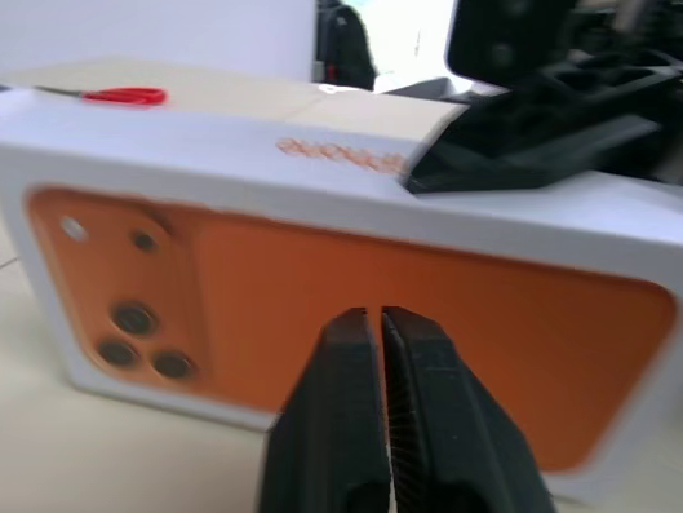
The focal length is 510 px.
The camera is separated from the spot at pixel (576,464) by 14.4 centimetres.
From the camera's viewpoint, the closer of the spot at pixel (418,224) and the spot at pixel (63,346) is the spot at pixel (418,224).
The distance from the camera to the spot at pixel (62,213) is 13.4 centimetres.
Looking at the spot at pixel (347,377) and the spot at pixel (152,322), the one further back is the spot at pixel (152,322).
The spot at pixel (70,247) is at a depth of 14.0 centimetres.
